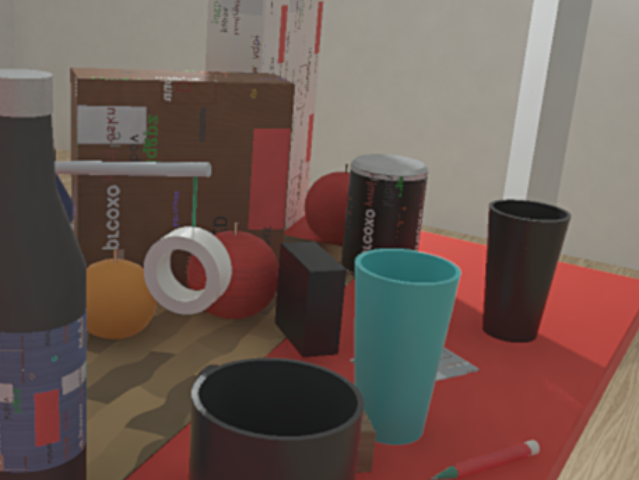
### Quick sanity check: the cup near 520,266 more than 200cm out from the camera? (Y/N)
N.

### What is the distance between the camera and pixel 443,283? Measure in cm.
53.3cm.

### Along the viewing direction, how far away is the box near 186,132? Measure in cm.
73.0cm.

### Does the camera see pixel 264,463 from a shorter distance than pixel 532,413? (Y/N)
Y.

